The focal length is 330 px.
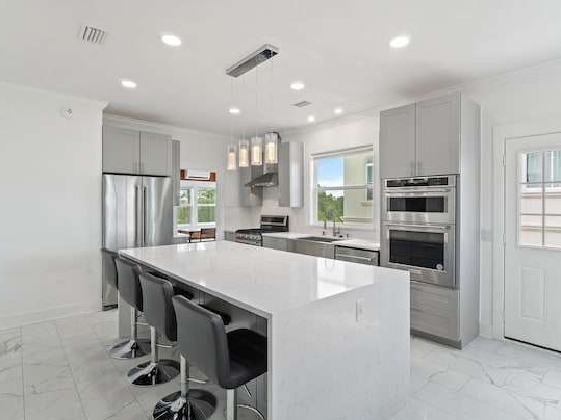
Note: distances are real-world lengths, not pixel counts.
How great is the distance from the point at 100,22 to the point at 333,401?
9.51 feet

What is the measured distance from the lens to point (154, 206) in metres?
4.59

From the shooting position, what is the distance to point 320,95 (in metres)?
3.85

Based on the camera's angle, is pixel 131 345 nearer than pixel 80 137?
Yes

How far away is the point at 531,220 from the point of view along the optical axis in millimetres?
3084

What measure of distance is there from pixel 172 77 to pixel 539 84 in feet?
11.7

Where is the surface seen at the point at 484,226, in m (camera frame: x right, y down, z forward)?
(2.15, 0.17, 3.37)

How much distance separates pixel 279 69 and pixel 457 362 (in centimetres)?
312

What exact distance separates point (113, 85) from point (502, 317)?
477 centimetres

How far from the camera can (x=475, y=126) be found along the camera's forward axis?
129 inches

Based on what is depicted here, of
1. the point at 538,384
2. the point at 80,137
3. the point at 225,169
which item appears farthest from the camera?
the point at 225,169

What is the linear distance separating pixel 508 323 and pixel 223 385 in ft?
10.1

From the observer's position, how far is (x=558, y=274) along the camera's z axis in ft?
9.58

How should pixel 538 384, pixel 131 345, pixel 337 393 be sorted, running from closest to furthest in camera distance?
pixel 337 393 < pixel 538 384 < pixel 131 345

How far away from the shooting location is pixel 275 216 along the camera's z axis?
6042 millimetres

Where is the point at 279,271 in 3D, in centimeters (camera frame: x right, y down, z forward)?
(0, 43, 226)

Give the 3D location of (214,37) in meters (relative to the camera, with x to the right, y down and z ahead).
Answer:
(-0.51, -1.35, 2.55)

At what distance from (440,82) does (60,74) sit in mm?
3900

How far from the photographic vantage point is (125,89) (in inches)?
148

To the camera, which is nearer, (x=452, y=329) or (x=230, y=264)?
(x=230, y=264)

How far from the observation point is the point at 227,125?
537 centimetres

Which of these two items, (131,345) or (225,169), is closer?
(131,345)

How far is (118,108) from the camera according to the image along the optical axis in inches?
176
